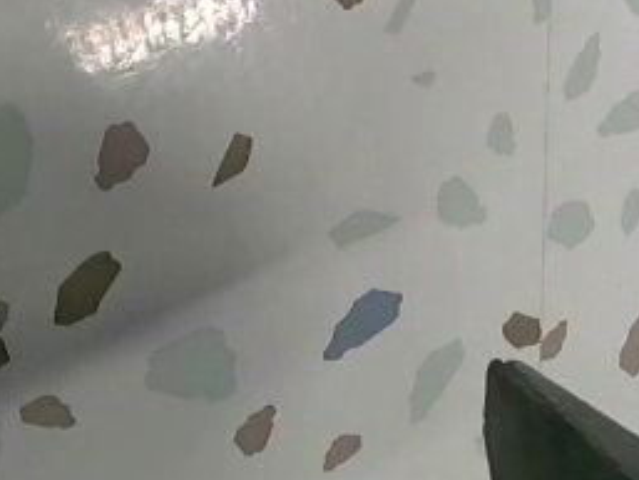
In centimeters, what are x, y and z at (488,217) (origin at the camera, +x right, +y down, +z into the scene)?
(3.5, -0.5, 20.3)

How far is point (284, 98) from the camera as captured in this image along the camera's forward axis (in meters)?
0.163

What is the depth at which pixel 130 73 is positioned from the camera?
146mm

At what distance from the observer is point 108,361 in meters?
0.164

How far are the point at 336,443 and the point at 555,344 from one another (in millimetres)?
63

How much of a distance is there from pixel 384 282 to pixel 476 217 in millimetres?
24

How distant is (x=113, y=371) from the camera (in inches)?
6.50

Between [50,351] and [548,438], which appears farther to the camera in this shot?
[50,351]

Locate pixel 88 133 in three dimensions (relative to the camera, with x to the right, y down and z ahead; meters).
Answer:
(-0.035, -0.016, 0.146)

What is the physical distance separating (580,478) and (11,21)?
0.310ft

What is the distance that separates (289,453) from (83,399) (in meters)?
0.050

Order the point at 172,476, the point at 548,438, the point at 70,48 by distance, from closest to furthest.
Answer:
1. the point at 548,438
2. the point at 70,48
3. the point at 172,476

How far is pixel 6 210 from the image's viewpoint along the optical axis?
143 mm

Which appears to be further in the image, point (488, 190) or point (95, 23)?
point (488, 190)

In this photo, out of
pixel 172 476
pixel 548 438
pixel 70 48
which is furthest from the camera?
pixel 172 476

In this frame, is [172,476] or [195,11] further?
[172,476]

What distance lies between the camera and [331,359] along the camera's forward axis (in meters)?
0.193

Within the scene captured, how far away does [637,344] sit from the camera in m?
0.253

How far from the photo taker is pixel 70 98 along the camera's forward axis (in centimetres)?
14.2

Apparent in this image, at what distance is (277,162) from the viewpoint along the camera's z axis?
16.8 cm

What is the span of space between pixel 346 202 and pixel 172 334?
0.040 m

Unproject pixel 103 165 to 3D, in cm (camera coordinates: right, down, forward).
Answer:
(-3.4, -1.2, 14.9)

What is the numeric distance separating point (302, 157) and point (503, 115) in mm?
47
